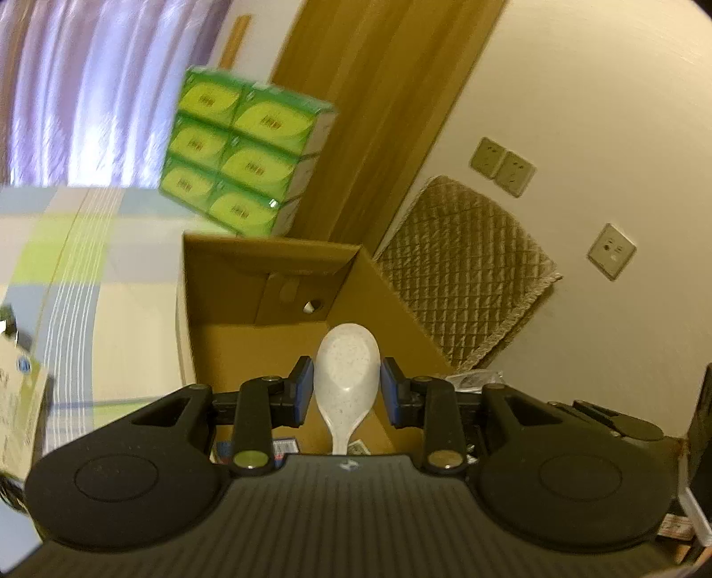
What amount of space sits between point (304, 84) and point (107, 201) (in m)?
0.44

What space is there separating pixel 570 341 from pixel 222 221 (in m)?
0.74

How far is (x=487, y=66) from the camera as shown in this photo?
2.282 ft

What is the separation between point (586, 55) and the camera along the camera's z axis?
481mm

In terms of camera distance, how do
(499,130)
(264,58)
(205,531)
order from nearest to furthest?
(205,531) → (264,58) → (499,130)

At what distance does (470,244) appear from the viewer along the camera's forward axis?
0.73m

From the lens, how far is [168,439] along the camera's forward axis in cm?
6.1

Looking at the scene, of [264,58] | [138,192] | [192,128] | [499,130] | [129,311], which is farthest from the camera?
[499,130]

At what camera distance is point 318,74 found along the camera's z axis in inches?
22.49

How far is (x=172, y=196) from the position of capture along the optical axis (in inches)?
21.58

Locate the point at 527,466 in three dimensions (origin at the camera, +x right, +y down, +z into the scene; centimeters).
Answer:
(3.6, 3.7, 5.2)

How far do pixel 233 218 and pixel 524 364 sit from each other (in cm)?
69.2

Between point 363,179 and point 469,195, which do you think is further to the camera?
point 363,179

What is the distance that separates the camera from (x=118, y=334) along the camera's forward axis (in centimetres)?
30.5

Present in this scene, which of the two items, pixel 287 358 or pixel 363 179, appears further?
pixel 363 179

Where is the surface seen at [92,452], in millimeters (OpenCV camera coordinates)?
(-55, 36, 48)

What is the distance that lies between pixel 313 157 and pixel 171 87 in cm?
102.5

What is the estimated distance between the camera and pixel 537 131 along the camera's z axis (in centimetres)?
62.5

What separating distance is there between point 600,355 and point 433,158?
2.184 feet

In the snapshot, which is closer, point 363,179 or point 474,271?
point 474,271

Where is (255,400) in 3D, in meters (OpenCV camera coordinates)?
(-0.026, 0.033, 0.087)

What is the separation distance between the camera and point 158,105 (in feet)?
3.47

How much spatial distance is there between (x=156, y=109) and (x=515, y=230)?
4.504 feet
